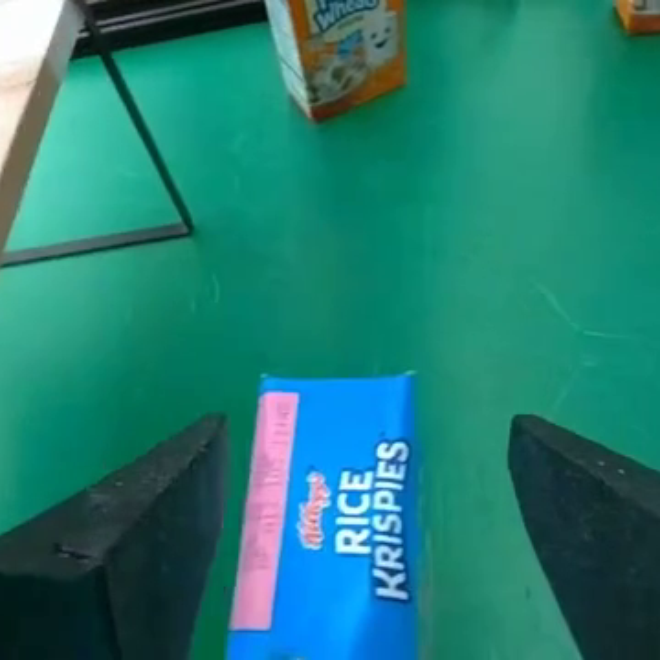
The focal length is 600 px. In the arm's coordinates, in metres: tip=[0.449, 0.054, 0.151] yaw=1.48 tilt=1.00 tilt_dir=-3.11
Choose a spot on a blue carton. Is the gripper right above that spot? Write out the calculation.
Blue carton: at (325, 585)
Where the gripper would land: (384, 489)
Gap right in the picture ≈ -0.013 m
Gap up in the picture ≈ -0.019 m
Picture right, in the arm's axes = (cos(yaw), sin(yaw)) = (cos(1.48), sin(1.48)) = (0.091, 0.996)
Picture up, in the arm's axes = (-sin(yaw), cos(yaw)) = (-0.996, 0.091)
Move = gap right × picture right + gap up × picture up = -0.013 × (0.091, 0.996) + (-0.019) × (-0.996, 0.091) = (0.018, -0.015) m
Goal = tip + move = (0.449, 0.054) + (0.018, -0.015) = (0.467, 0.039) m
Length of the move = √(0.018² + (-0.015)²) = 0.023 m
Lined up (within 0.02 m)? 0.023 ≥ 0.02, so no
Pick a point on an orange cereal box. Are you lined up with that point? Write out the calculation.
Orange cereal box: at (338, 35)
Where the gripper would land: (384, 489)
Gap right in the picture ≈ -0.011 m
Gap up in the picture ≈ 0.302 m
Picture right, in the arm's axes = (cos(yaw), sin(yaw)) = (cos(1.48), sin(1.48)) = (0.091, 0.996)
Picture up, in the arm's axes = (-sin(yaw), cos(yaw)) = (-0.996, 0.091)
Move = gap right × picture right + gap up × picture up = -0.011 × (0.091, 0.996) + 0.302 × (-0.996, 0.091) = (-0.302, 0.017) m
Goal = tip + move = (0.449, 0.054) + (-0.302, 0.017) = (0.147, 0.071) m
Length of the move = √((-0.302)² + 0.017²) = 0.302 m
Lined up (within 0.02 m)? 0.302 ≥ 0.02, so no
